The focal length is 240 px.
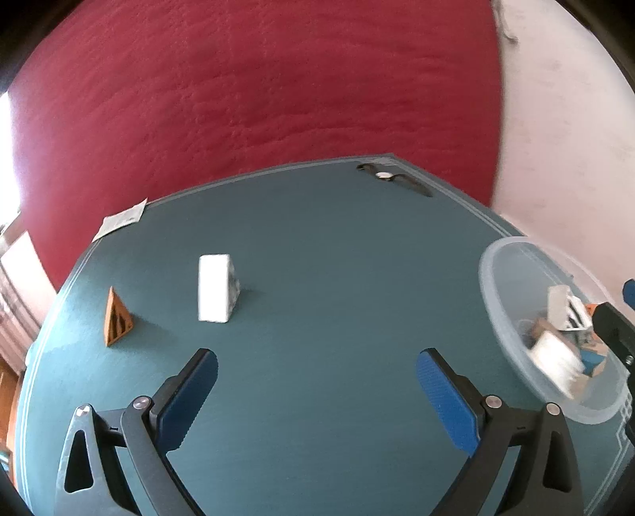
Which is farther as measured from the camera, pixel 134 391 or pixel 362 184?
pixel 362 184

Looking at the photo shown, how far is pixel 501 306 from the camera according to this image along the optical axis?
0.145 meters

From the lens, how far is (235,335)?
188 millimetres

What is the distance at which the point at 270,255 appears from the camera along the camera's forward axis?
267mm

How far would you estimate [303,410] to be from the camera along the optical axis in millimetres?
140

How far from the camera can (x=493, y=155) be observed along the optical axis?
0.636 m

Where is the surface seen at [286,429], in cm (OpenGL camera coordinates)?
(-2.0, -9.5, -13.1)

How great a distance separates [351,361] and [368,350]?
0.050ft

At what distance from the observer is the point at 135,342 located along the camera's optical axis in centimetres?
18.2

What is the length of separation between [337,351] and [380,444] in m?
0.075

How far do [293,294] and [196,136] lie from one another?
18.77 inches

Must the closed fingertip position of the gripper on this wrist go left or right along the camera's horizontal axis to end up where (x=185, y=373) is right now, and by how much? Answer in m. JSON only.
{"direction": "left", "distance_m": 0.052}

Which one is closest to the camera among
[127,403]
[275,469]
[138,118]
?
[275,469]

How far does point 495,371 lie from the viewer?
0.460 feet

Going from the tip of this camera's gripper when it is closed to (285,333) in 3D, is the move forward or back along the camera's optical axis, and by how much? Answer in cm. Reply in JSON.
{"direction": "forward", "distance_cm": 5.8}

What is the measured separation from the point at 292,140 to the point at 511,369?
0.583m

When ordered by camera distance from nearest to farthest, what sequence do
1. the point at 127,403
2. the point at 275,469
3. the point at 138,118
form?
the point at 275,469 < the point at 127,403 < the point at 138,118

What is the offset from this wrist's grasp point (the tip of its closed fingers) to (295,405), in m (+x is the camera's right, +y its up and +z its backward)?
(-0.015, -0.048, -0.013)

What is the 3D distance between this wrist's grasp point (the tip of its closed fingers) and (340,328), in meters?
0.060

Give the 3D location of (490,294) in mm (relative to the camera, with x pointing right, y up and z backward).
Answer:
(133, -13, -156)

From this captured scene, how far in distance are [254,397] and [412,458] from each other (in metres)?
0.110

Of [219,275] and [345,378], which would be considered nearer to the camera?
[345,378]

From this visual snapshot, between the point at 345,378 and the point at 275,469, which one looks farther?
the point at 345,378

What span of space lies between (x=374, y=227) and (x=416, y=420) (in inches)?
9.03

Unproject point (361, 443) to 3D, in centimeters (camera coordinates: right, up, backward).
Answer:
(2.6, -9.9, -12.1)

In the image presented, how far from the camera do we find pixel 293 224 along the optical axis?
0.315 m

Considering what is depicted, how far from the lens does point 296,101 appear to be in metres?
0.450
